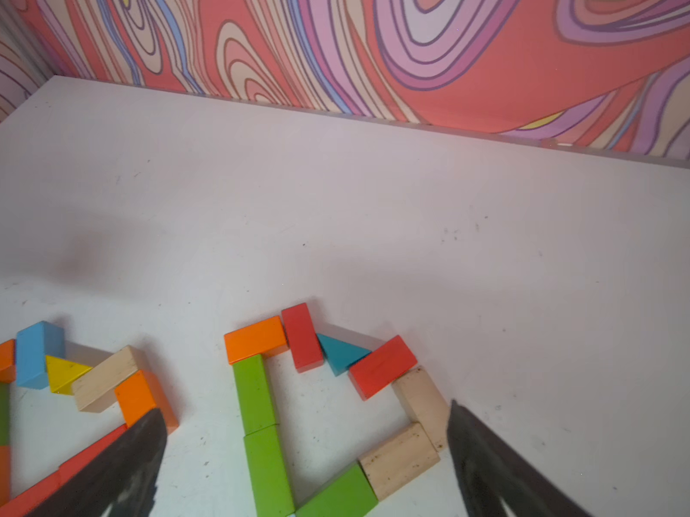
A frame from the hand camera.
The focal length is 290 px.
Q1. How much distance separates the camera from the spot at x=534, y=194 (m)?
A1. 0.448

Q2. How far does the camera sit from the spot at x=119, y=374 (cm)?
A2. 26.1

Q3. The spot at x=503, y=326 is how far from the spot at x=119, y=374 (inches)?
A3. 16.0

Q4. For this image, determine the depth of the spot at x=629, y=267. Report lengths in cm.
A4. 39.8

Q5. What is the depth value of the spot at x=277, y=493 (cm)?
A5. 23.1

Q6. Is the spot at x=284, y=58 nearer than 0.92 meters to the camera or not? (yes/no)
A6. Yes

